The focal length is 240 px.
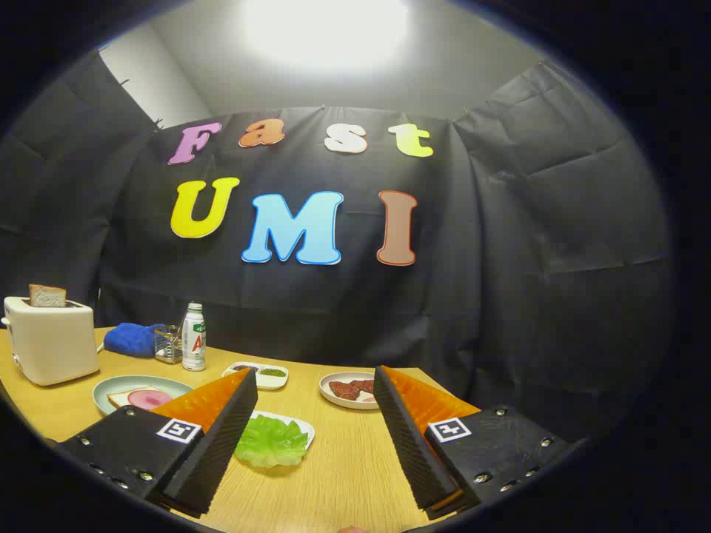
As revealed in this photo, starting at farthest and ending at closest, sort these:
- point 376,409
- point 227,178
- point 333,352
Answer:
1. point 227,178
2. point 333,352
3. point 376,409

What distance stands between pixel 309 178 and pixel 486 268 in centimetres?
74.6

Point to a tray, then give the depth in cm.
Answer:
(302, 424), 32.5 cm

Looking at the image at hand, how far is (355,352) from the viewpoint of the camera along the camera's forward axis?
790 millimetres

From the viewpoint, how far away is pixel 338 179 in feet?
2.886

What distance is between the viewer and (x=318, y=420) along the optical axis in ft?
1.174

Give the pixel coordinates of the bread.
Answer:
(129, 397)

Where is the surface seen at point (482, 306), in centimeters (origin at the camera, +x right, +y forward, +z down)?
(43.7, 73.8, 14.6)

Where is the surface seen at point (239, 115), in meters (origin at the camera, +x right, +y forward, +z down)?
(-0.585, 0.962, -0.969)

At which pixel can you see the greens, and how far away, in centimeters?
[272, 441], 24.1 centimeters

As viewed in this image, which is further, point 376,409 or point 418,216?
point 418,216

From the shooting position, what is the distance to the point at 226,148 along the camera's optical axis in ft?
2.995

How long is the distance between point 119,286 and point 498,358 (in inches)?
61.99

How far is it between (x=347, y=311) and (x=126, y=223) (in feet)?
3.840

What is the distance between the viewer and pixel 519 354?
568 millimetres

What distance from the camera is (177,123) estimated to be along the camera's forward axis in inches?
39.75

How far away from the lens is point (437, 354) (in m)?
0.785

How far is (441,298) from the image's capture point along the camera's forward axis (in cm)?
81.4

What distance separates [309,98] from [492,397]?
1.830m

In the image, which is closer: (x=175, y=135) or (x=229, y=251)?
(x=229, y=251)
